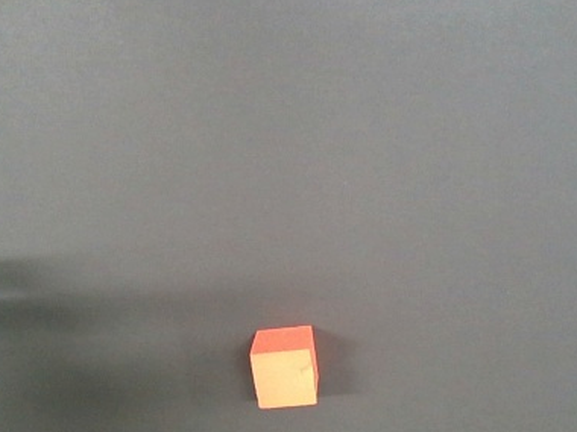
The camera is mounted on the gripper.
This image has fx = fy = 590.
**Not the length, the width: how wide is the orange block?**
Probably around 6.4 centimetres.

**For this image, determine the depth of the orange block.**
Approximately 59.0 centimetres.

